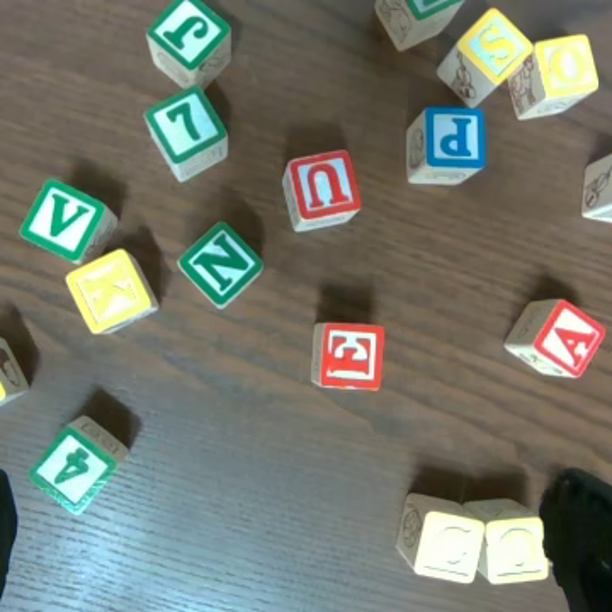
Input: The wooden block at (187, 128) on the left side of the tool?
(A) No (B) Yes
Output: B
Input: Along the gripper's forward direction, how far do the fingertips have left to the cube at (85, 456)?
(A) 121mm (B) 61mm
Output: A
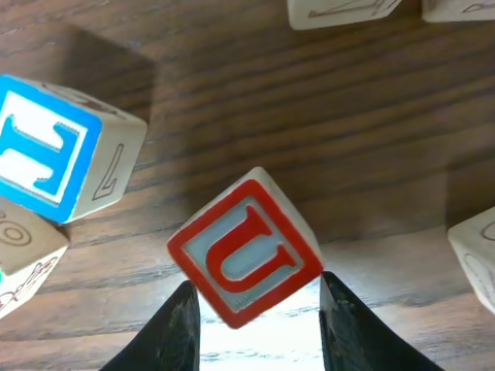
Input: The block at (59, 144) on the left side of the tool?
(A) No (B) Yes
Output: B
Input: Along the gripper's forward direction, how far do the fingertips have left to the block at (59, 144)? A rough figure will do.
Output: 8mm
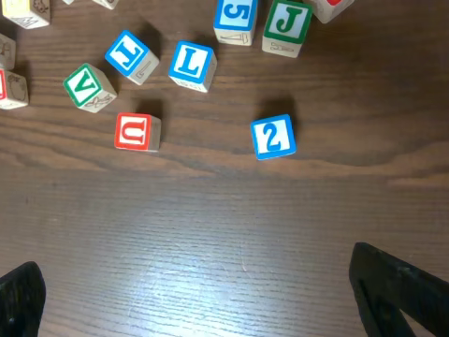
Input: The block at (131, 57) on the left side of the tool?
(A) Yes (B) No
Output: A
Input: Along the gripper's forward direction, how far do the fingertips have left to the block at (131, 57)?
(A) 423mm (B) 133mm (C) 288mm (D) 196mm
Output: D
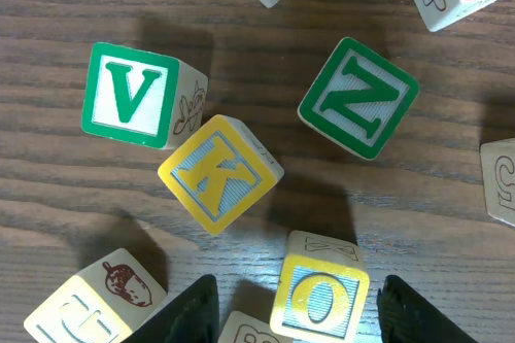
Input: The wooden block at (221, 171) on the left side of the tool?
(A) No (B) Yes
Output: B
Input: Along the gripper's forward direction, how far do the fingertips have left to the cube at (324, 277)? A rough figure will do.
Output: 16mm
